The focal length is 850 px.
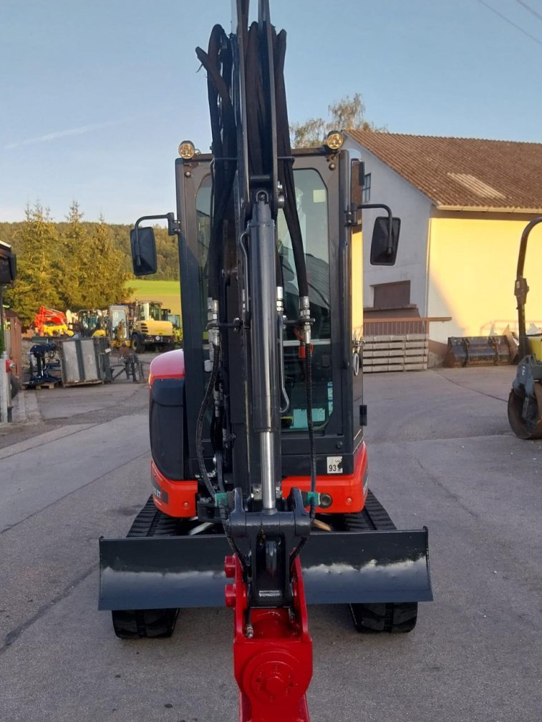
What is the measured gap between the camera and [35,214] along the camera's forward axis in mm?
49517

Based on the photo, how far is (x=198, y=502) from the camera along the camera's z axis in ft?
16.5

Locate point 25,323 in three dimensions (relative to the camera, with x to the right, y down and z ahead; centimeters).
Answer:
(-1374, -211, 4765)

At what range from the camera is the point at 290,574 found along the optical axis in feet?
9.28

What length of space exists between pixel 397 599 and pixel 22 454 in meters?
9.09

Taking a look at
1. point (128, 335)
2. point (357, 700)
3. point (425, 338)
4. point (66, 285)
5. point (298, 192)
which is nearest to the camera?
point (357, 700)

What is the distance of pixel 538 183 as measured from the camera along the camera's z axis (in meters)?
29.8

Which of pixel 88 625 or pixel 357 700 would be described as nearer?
pixel 357 700

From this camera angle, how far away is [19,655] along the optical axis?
4.59 m

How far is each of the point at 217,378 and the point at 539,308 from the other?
25101mm

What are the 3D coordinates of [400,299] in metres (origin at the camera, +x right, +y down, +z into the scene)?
(4.17, -1.96, 28.02)

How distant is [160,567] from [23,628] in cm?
116

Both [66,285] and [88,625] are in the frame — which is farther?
[66,285]

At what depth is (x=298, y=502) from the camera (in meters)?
3.00

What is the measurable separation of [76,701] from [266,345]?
210 centimetres

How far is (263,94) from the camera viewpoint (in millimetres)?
3830

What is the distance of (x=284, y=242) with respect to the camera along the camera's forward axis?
475 centimetres

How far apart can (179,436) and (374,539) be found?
4.42ft

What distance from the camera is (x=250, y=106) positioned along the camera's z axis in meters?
3.85

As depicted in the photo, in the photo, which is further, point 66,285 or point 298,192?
point 66,285

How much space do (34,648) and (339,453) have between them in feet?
6.86

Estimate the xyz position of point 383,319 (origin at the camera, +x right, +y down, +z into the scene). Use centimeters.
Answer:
(339, -123, 2620)

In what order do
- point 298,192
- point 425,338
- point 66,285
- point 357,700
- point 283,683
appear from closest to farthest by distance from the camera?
point 283,683 < point 357,700 < point 298,192 < point 425,338 < point 66,285
